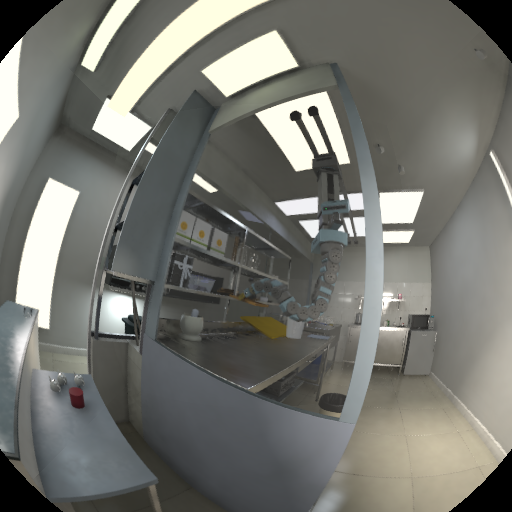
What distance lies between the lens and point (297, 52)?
28.06 inches

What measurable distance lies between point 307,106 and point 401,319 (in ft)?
13.208

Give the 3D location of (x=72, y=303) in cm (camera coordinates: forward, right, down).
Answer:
(145.5, -210.5, 54.5)

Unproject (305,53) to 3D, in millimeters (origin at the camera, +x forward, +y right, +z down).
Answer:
(708, 314, -1284)

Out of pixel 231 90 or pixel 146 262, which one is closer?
pixel 146 262

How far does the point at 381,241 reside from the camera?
433 millimetres

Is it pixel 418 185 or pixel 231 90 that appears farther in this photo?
pixel 418 185

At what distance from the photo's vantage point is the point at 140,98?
1.060 metres

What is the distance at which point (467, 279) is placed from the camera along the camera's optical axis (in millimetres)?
1377

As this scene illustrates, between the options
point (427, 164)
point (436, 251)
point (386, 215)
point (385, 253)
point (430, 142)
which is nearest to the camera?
point (430, 142)

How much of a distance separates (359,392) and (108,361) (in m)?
1.357

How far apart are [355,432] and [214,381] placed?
1607mm

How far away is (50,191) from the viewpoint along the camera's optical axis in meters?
1.157

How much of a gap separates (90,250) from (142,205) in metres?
1.580

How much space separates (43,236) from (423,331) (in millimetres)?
5496

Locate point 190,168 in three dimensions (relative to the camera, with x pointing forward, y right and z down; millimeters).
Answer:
(1114, -424, -566)

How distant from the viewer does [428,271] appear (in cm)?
292.4

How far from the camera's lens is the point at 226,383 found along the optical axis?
0.560m

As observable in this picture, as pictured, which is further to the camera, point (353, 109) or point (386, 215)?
point (386, 215)

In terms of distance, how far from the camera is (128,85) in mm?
890

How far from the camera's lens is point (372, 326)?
0.392 meters

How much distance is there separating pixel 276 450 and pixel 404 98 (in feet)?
6.816

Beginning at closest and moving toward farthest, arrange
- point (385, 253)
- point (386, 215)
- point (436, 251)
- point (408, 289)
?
point (386, 215), point (436, 251), point (408, 289), point (385, 253)
